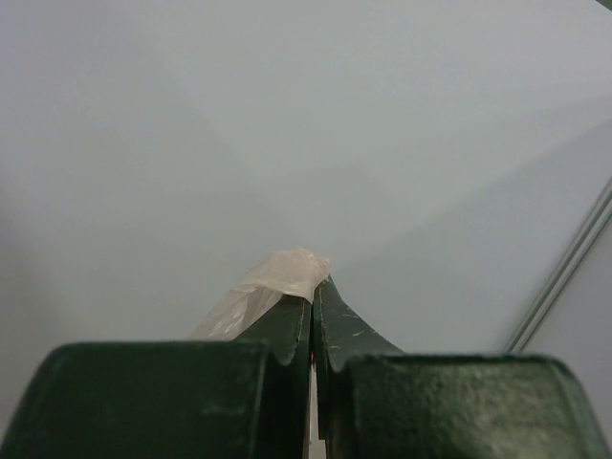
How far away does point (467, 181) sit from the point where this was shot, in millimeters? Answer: It's 664 millimeters away.
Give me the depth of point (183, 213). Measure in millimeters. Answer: The camera is 534 millimeters from point (183, 213).
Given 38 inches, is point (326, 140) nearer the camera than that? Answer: yes
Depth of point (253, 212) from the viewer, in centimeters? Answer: About 56.7 centimeters from the camera.
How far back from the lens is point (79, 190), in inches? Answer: 18.9 inches, roughly.
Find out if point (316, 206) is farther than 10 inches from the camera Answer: yes
